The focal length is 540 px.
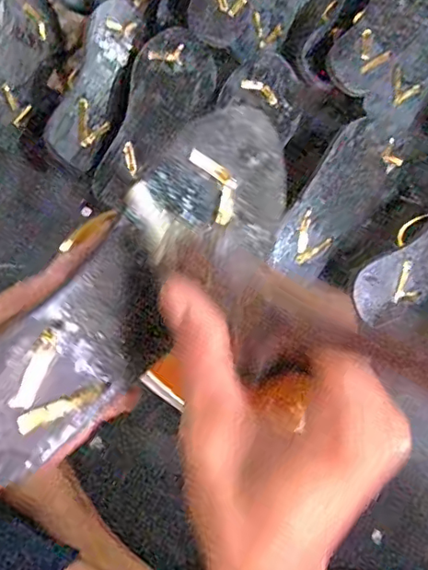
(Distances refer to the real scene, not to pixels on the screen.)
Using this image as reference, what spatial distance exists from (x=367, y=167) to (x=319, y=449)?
0.491 meters

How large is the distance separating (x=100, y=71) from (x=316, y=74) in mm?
267

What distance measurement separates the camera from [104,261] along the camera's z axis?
0.272 m

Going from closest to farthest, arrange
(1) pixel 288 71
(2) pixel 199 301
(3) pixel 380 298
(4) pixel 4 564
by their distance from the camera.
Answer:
(2) pixel 199 301, (4) pixel 4 564, (3) pixel 380 298, (1) pixel 288 71

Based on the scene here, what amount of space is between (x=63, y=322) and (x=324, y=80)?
20.47 inches

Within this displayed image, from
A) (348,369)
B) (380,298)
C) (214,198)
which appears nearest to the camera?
(348,369)

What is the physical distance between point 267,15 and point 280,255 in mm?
355

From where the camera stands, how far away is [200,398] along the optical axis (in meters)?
0.225

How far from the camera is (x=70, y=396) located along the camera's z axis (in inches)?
10.86

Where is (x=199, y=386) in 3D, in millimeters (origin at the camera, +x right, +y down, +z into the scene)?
(-6, 42, 226)

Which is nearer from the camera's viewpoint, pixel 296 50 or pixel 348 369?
pixel 348 369

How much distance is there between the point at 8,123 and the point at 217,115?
0.437 metres

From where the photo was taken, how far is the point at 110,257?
273mm

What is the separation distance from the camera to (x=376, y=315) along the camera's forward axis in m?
0.563

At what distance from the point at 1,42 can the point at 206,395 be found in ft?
2.022

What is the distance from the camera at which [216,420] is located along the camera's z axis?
22.2cm

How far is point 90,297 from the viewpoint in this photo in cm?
27.2

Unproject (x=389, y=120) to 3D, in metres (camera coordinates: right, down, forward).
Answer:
(0.216, -0.203, 0.660)

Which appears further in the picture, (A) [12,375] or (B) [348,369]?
(A) [12,375]

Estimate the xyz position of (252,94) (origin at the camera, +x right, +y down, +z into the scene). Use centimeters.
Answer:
(4.7, -23.2, 65.3)

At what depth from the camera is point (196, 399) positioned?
0.739 ft

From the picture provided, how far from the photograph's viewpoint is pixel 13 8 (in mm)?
679

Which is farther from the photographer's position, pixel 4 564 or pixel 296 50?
pixel 296 50
